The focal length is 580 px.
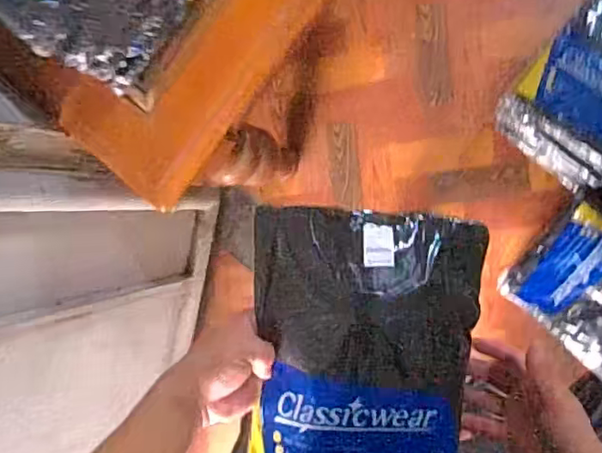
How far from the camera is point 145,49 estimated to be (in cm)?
72.7

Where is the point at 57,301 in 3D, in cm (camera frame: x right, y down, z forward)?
(-36.9, 11.6, 92.5)

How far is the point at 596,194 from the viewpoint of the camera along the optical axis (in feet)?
3.514

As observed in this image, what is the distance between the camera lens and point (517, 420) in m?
0.522

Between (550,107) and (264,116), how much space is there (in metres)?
0.614

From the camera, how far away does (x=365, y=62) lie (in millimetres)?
1278

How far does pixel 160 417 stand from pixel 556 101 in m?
0.794

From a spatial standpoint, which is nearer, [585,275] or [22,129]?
[22,129]

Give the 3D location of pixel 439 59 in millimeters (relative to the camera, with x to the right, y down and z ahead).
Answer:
(294, -352, 1235)

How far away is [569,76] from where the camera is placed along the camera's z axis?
92.1 centimetres

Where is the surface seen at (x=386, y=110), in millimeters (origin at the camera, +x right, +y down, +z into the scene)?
(189, -254, 1287)

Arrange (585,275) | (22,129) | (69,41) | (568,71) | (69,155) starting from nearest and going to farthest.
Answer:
(69,41) → (22,129) → (69,155) → (568,71) → (585,275)

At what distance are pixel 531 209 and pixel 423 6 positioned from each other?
1.573 feet

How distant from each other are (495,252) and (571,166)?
301mm

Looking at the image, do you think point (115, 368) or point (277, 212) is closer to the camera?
point (277, 212)

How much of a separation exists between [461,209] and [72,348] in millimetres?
807

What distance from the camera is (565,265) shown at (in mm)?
1058

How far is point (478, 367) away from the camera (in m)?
0.557

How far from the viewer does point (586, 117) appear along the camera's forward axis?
3.046ft

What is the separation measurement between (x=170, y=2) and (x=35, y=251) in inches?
15.41

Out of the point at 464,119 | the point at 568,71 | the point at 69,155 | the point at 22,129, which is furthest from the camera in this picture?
the point at 464,119

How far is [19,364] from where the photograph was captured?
2.785 feet

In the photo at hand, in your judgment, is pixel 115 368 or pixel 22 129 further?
pixel 115 368
